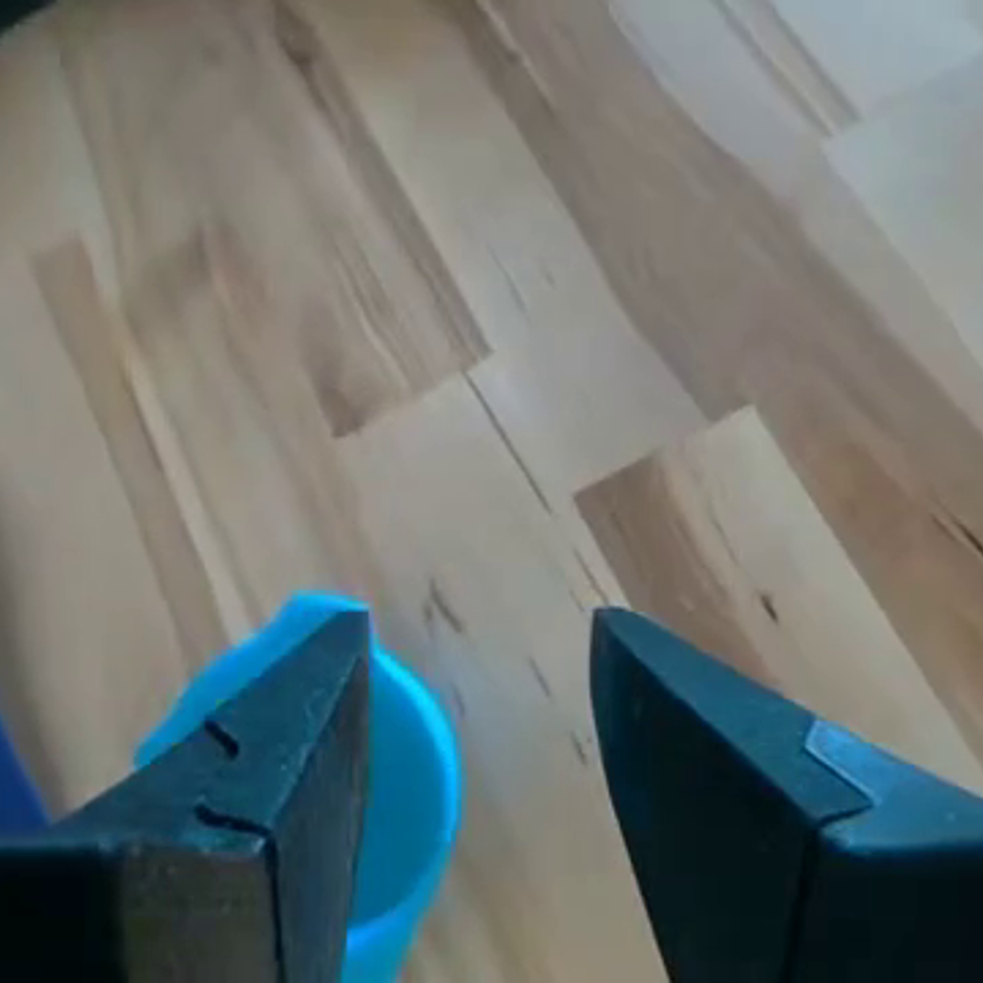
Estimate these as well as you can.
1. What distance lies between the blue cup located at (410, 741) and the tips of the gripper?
About 6.2 cm.
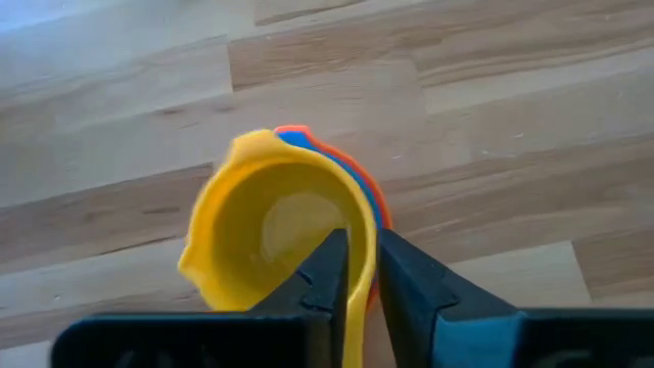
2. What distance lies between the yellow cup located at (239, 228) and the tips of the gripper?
About 6.9 cm.
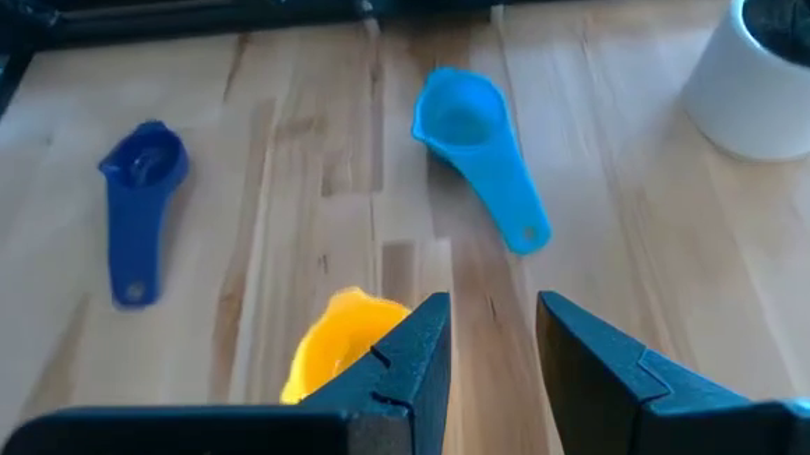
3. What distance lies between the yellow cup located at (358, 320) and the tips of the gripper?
About 15.1 cm.
